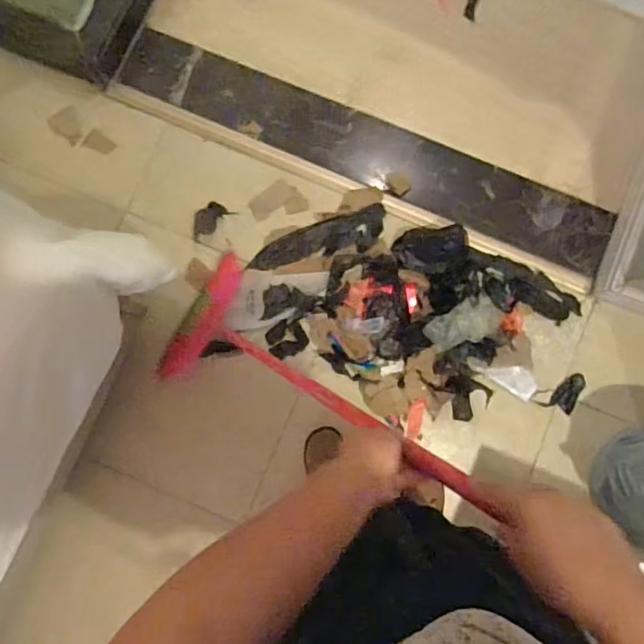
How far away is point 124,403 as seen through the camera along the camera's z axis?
1.255 m

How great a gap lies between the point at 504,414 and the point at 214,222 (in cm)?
85.3

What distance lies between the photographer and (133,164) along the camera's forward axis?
1.321 m

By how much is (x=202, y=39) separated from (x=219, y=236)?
54.8 cm

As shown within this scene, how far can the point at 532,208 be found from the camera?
134.2 cm

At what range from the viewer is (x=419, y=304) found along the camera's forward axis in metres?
1.261

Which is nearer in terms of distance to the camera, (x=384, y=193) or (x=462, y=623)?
(x=462, y=623)

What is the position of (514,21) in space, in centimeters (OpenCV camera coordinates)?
(52.7, -82.3, 141.9)

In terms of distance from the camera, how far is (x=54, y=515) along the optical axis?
3.938ft

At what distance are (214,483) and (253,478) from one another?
0.100 metres

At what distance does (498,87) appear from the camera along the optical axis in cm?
143.6

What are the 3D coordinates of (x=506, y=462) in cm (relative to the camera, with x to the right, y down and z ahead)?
(43.9, 33.4, 125.8)

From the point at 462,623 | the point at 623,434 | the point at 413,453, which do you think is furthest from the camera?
the point at 623,434

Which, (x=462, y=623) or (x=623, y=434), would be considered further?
(x=623, y=434)

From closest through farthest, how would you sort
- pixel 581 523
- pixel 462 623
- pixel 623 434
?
pixel 462 623
pixel 581 523
pixel 623 434

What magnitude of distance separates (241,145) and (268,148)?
0.229ft

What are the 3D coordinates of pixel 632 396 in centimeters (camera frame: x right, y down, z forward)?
(73.8, 17.6, 125.5)

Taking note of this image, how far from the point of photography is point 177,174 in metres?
1.321

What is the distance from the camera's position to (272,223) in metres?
1.321

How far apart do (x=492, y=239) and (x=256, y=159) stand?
63.7 centimetres

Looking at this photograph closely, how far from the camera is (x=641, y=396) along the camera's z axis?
1.253 meters

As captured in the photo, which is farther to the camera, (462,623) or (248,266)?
(248,266)

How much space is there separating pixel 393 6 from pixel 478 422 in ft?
3.760
